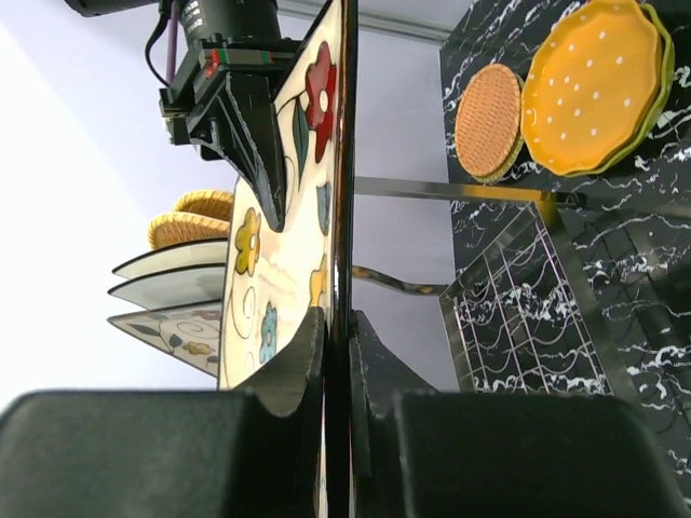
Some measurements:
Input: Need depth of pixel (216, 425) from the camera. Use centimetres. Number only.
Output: 3.2
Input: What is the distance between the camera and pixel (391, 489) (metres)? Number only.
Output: 0.037
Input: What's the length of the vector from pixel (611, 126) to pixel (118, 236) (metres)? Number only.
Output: 0.720
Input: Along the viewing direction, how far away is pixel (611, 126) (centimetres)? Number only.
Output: 47.5
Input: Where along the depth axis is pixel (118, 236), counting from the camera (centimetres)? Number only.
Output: 68.8
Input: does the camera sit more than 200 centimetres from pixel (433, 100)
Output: no
